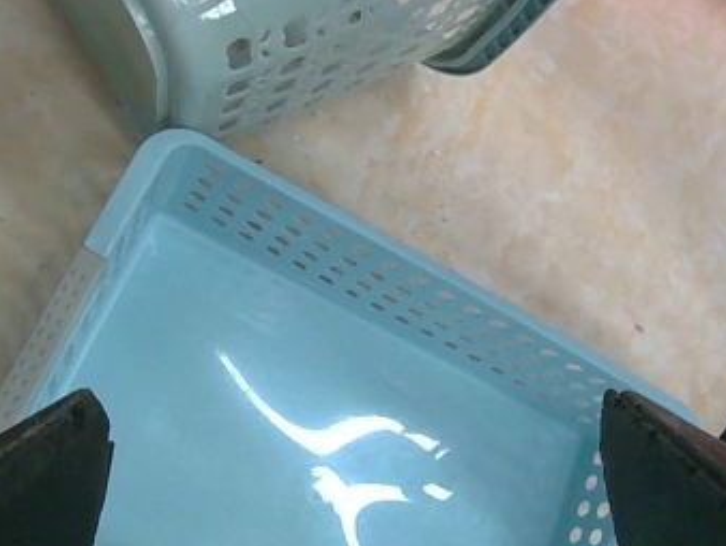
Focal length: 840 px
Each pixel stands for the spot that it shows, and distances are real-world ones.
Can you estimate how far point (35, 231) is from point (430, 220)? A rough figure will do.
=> Approximately 21 centimetres.
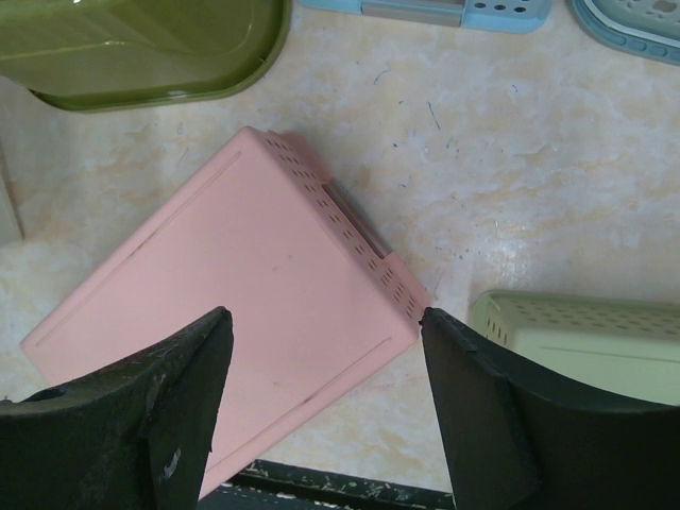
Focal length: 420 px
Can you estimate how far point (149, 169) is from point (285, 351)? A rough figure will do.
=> Approximately 23 centimetres.
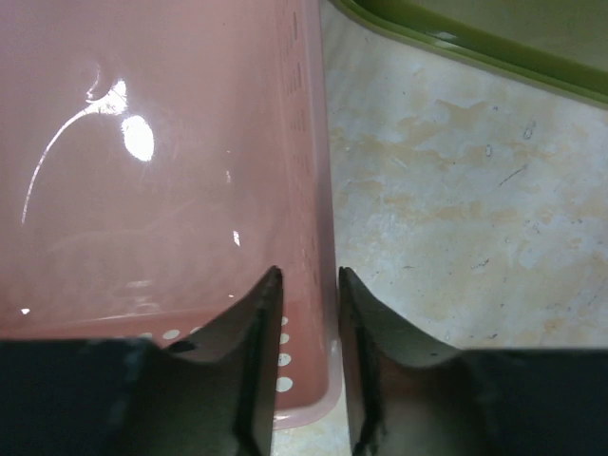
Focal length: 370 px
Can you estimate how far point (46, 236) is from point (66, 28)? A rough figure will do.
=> Approximately 11 centimetres.
